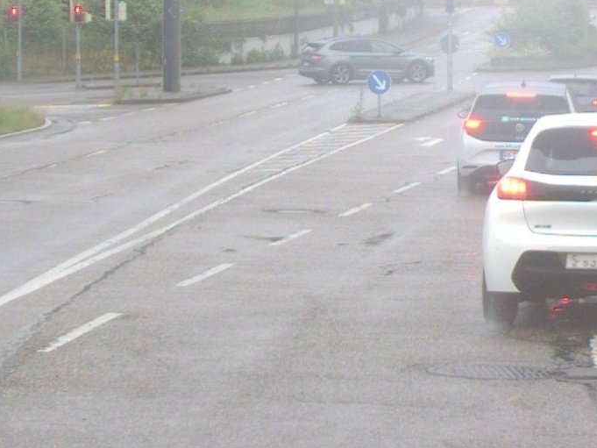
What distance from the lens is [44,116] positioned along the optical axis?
218 ft

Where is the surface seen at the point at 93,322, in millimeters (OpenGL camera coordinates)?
(-1317, -625, -19308)

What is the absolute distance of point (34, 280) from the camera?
2314 centimetres

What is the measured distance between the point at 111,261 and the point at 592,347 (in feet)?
24.6

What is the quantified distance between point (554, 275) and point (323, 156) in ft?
97.6

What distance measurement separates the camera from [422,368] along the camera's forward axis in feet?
55.7

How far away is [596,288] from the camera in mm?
19157

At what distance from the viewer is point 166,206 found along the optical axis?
35.0 metres

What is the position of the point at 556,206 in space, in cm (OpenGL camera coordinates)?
(166, 11, -1929)

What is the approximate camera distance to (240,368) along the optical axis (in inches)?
653

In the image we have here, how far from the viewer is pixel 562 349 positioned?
18.3 meters

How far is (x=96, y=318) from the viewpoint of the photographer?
19507 millimetres

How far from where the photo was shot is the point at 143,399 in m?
15.0

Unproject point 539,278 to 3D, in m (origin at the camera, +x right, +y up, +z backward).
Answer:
(1.53, -0.34, -19.08)
